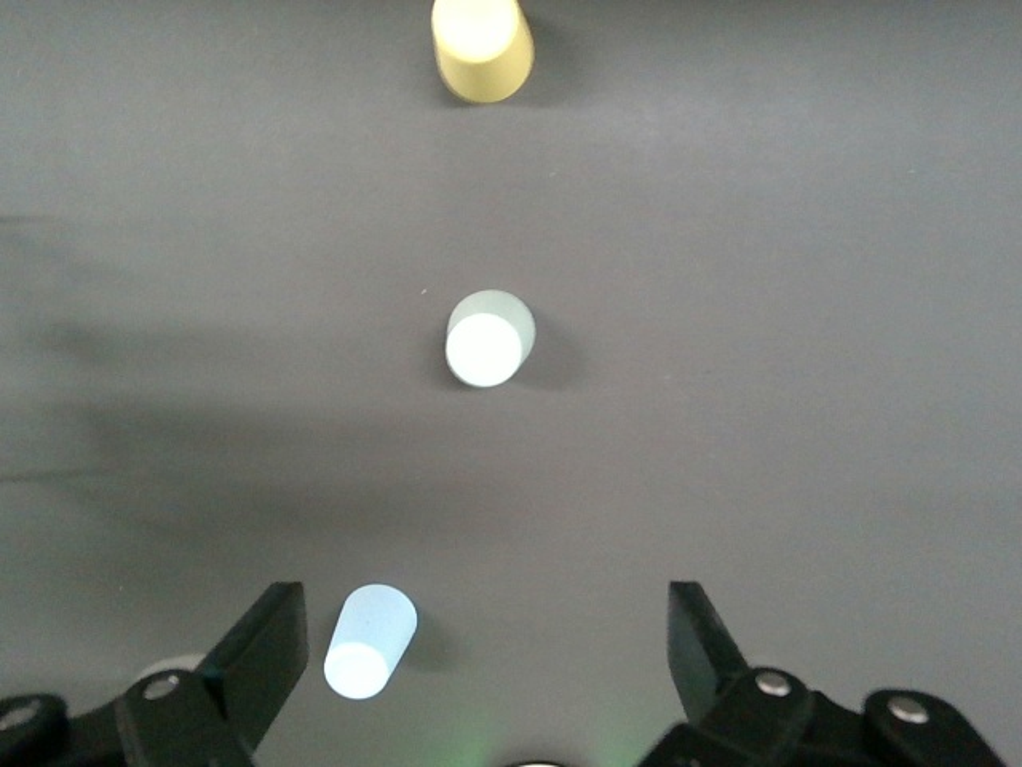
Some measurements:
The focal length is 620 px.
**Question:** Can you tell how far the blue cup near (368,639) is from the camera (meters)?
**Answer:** 0.542 m

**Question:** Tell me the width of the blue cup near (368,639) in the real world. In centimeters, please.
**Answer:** 6.7 cm

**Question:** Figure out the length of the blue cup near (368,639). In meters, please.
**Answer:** 0.105 m

